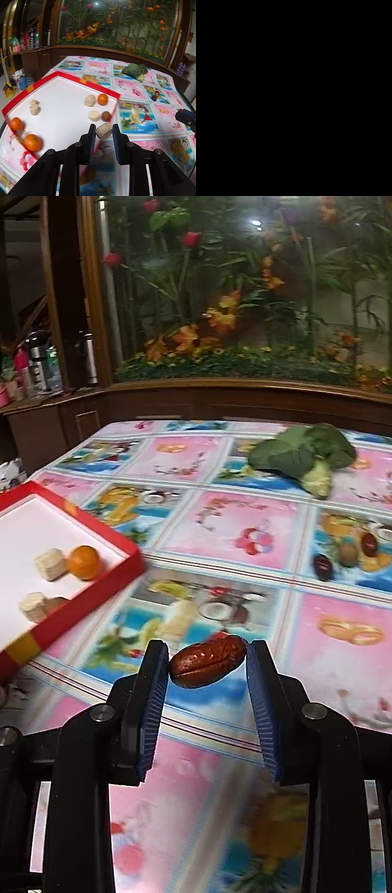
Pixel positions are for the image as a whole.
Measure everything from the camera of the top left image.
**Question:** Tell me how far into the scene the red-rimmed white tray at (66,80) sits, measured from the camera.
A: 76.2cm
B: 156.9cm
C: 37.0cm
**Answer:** C: 37.0cm

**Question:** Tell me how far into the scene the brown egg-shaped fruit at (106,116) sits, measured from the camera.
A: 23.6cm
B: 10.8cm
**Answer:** A: 23.6cm

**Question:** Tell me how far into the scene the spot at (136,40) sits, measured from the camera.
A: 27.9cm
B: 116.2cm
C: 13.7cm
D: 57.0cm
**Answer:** B: 116.2cm

